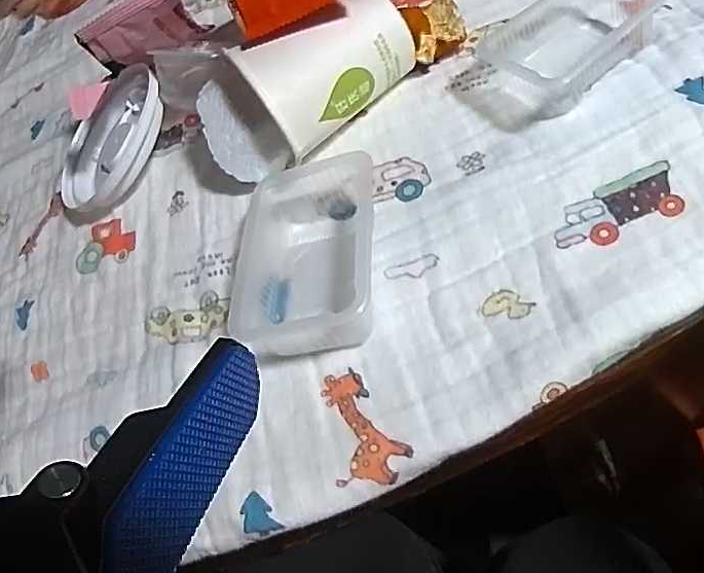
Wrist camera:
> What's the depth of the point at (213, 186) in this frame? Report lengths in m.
about 0.340 meters
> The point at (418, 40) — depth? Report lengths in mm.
about 312 millimeters
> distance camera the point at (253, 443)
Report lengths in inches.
about 9.8 inches
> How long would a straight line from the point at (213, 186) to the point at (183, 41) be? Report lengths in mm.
about 88 millimeters
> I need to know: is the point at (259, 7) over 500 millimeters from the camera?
nope
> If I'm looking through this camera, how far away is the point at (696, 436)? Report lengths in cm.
about 43.6 centimeters
